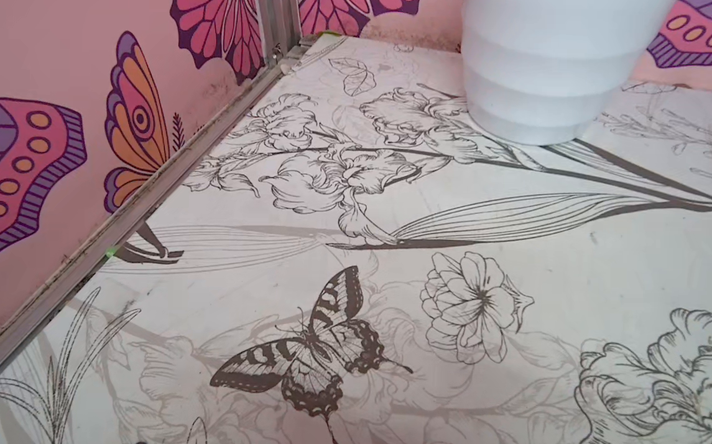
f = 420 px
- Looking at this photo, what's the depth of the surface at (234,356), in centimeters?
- 20.0 centimeters
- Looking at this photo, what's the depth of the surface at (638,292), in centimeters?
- 21.8 centimeters
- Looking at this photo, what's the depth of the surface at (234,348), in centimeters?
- 20.3 centimeters
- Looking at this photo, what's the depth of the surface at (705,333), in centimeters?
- 20.1 centimeters
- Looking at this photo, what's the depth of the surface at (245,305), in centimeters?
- 21.9 centimeters
